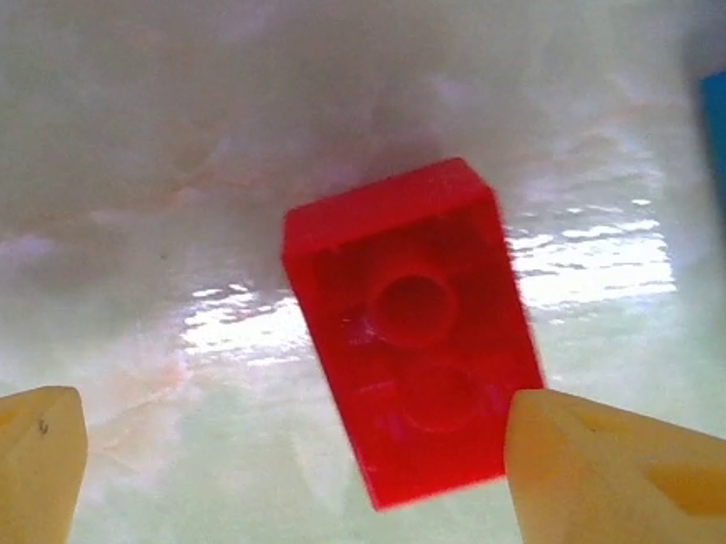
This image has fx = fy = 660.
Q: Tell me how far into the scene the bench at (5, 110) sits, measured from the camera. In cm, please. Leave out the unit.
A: 11.2
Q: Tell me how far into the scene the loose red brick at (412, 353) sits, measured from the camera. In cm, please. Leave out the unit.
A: 10.0
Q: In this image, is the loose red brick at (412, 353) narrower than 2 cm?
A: No
